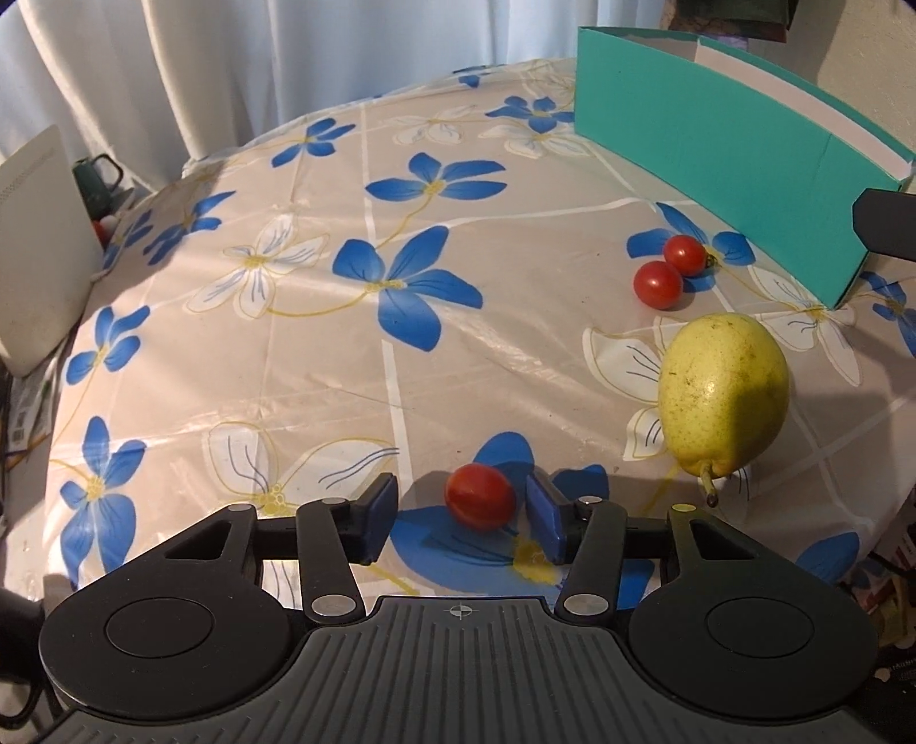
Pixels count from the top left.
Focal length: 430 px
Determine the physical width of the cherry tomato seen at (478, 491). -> Looks like 0.026 m.
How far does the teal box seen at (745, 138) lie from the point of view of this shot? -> 0.207 m from the camera.
